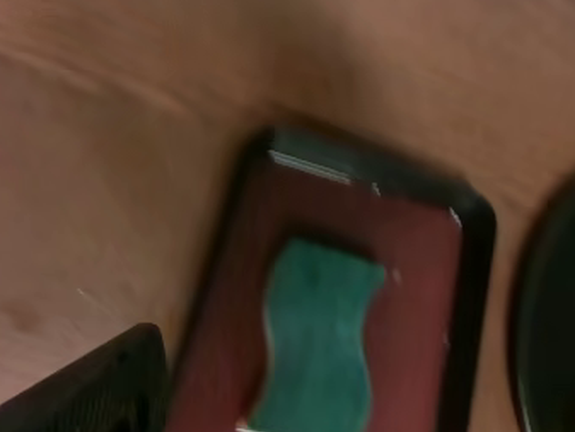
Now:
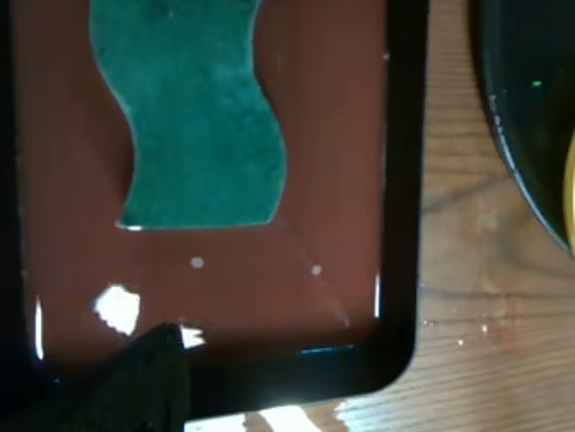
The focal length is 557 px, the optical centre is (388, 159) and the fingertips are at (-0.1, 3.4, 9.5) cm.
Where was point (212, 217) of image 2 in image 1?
out of view
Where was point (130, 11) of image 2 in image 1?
[296, 276]
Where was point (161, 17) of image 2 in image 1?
[314, 284]
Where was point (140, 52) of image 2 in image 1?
[296, 305]
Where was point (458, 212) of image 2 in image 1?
out of view
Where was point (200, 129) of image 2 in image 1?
[318, 369]
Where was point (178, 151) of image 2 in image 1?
[300, 381]
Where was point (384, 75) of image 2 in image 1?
[444, 359]
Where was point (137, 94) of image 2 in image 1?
[284, 335]
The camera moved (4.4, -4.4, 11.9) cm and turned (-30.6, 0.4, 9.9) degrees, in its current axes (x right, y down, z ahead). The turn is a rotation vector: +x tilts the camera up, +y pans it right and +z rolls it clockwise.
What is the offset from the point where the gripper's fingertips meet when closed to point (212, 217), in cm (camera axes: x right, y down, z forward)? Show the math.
In image 1: out of view, so can't triangulate
Depth ≈ 25.4 cm
Right of the camera = (x − centre x) × depth ÷ focal length = (212 − 388) × 25.4 ÷ 557 = -8.0 cm
Down from the camera = (y − centre y) × depth ÷ focal length = (217 − 159) × 25.4 ÷ 557 = 2.6 cm
From the fingertips = (right, down, depth) − fingertips = (-8.0, 2.6, 25.4) − (-0.1, 3.4, 9.5) = (-7.9, -0.8, 15.9) cm
Between the fingers? no
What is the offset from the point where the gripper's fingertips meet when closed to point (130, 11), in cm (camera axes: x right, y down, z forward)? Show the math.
In image 1: (296, 276)
Lens distortion: small
Corrected for the turn = (296, 276) rotated by (30.6, -0.4, -9.9) degrees = (285, -13)
Shift in x = 285 − 130 = 155 px
Pixels from centre = 285 − 388 = -103 px
Depth = (focal length × move right − pixels from centre × move ahead) ÷ shift = (557 × 4.4 − (-103) × 11.9) ÷ 155 = (2450.8 − (-1225.7)) ÷ 155 = 3676.5 ÷ 155 = 23.7 cm
Right of the camera ≈ -11.1 cm
Down from the camera ≈ -6.4 cm
From the fingertips = (right, down, depth) − fingertips = (-11.1, -6.4, 23.7) − (-0.1, 3.4, 9.5) = (-11.0, -9.8, 14.2) cm
Between the fingers? no
